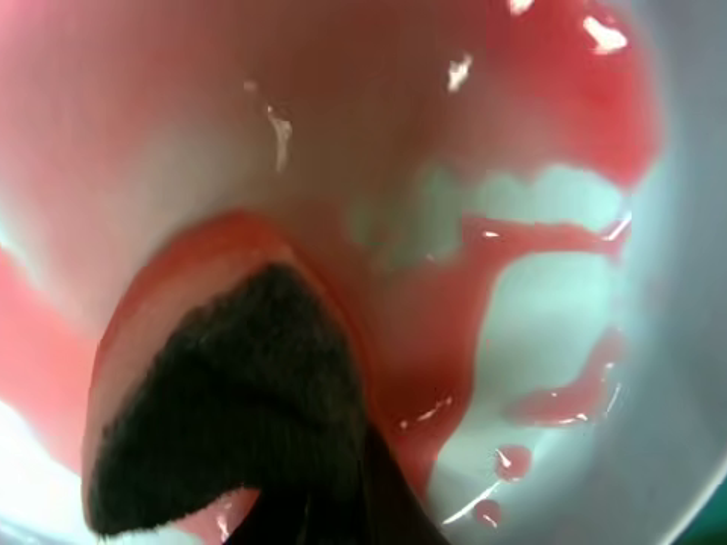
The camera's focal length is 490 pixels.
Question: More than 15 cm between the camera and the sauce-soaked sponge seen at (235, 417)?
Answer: No.

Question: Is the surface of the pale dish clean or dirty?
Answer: Dirty, wet and smeared

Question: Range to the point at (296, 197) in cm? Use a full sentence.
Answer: The point at (296, 197) has a depth from the camera of 8.3 cm.

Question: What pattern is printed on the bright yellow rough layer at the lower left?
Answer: The rough layer at the lower left isn't bright yellow; it is a very dark, blackish green with no printed pattern visible.

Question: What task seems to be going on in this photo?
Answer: A sponge seems to be wiping red sauce off a pale dish.

